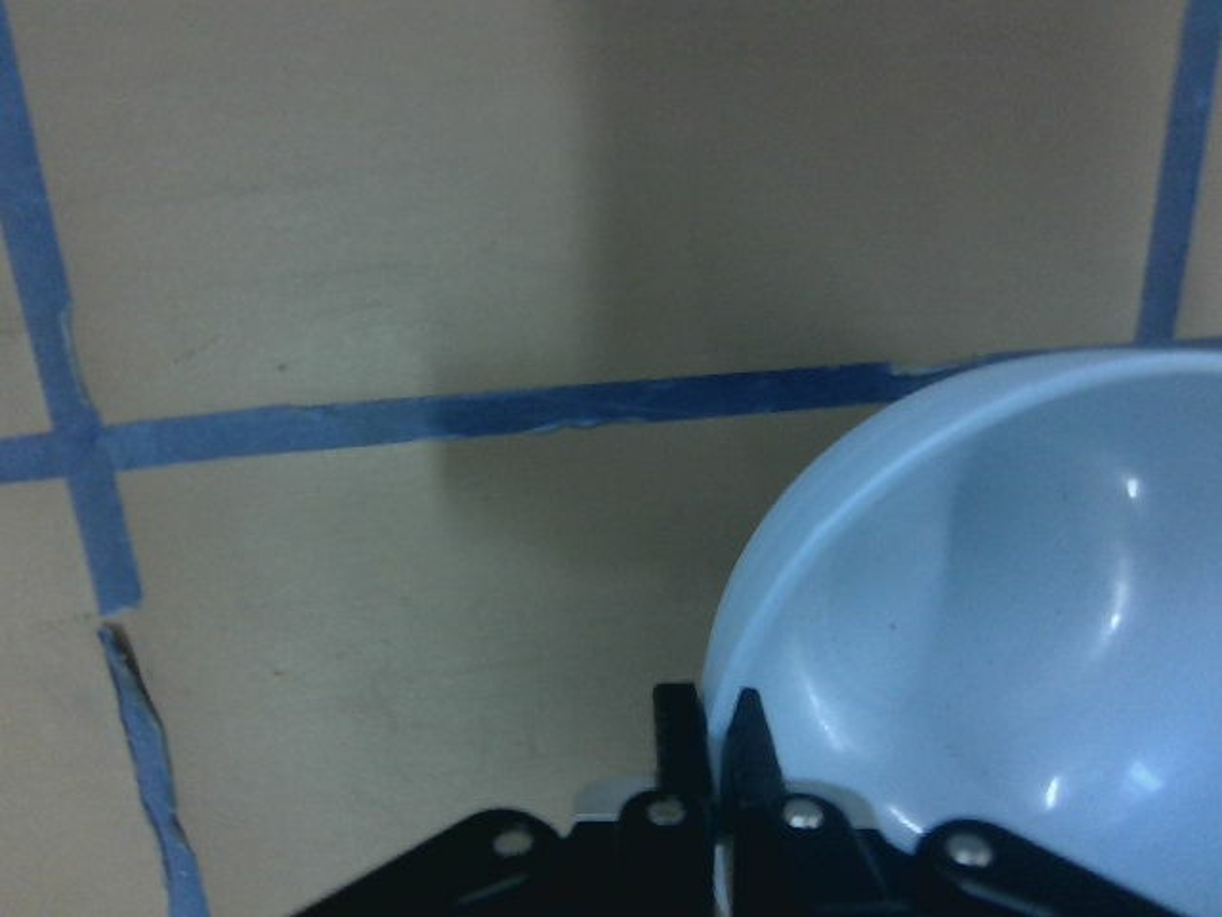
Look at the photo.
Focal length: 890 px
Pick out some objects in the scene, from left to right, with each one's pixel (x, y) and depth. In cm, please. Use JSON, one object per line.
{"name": "blue tape", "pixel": [25, 209], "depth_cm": 17.2}
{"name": "blue tape", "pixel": [33, 457], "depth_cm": 18.7}
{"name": "blue tape", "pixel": [146, 736], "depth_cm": 21.1}
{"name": "blue tape", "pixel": [266, 430], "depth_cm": 19.1}
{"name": "blue tape", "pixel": [1186, 136], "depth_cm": 19.4}

